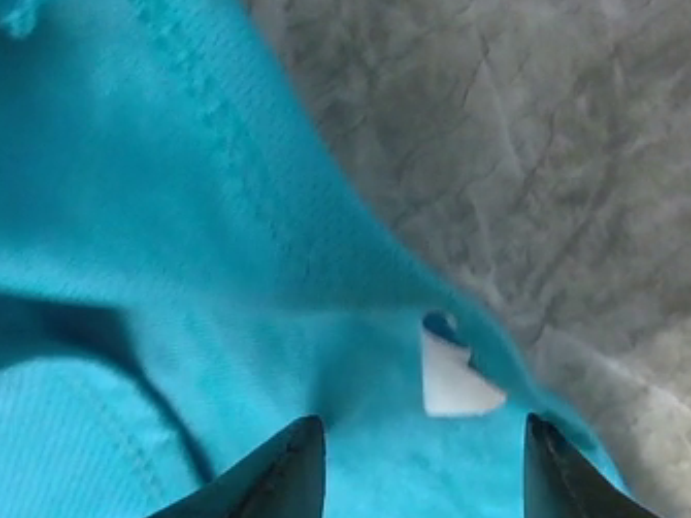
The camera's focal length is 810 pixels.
Where along the depth axis is pixel x=304, y=409, counting from the camera?
(a) 0.16 m
(b) 0.08 m
Answer: a
Would you say pixel x=56, y=207 sits under 0.05 m away from the camera?
(a) Yes
(b) No
Answer: b
Distance between pixel x=304, y=409 and pixel x=52, y=273 please
(a) 0.03 m
(b) 0.06 m
(c) 0.11 m
(d) 0.02 m
Answer: b
the depth at pixel x=359, y=172?
(a) 0.07 m
(b) 0.04 m
(c) 0.13 m
(d) 0.02 m
Answer: c
Pixel x=524, y=240 from pixel x=487, y=112, distance (m)? Round it.
Answer: 0.02 m
How far would I have to move to get from pixel x=359, y=172 to pixel x=91, y=180 in a straight line (m)? Round it.
Answer: 0.04 m
What is the distance between the camera and pixel x=91, y=180?
(a) 0.12 m
(b) 0.20 m
Answer: a
